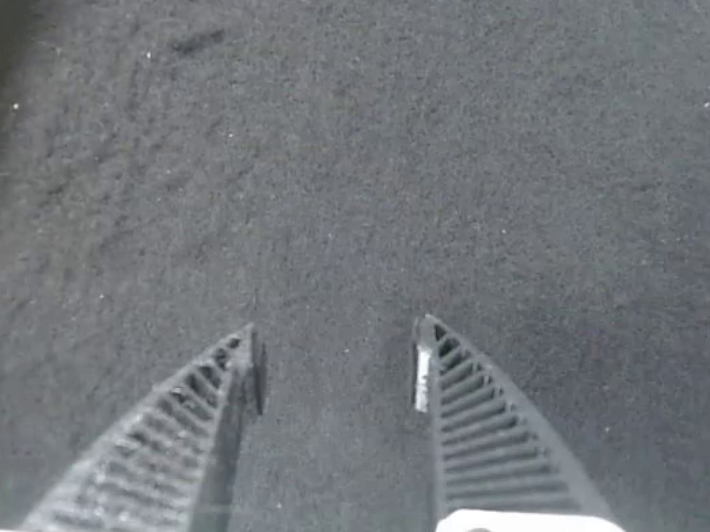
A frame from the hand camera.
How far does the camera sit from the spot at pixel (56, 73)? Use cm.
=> 20.8
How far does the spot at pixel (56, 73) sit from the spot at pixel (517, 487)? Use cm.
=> 19.8
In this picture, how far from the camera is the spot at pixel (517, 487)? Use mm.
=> 95
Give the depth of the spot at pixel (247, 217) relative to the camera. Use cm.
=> 19.4
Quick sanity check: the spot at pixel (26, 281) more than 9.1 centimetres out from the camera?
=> yes
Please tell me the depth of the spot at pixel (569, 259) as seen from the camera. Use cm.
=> 18.9
